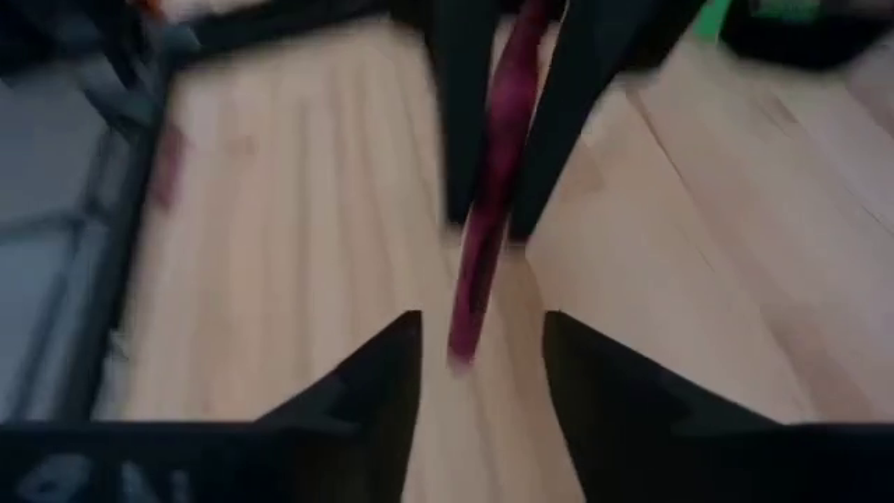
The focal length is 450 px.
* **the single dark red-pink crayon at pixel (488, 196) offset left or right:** 2 millimeters left
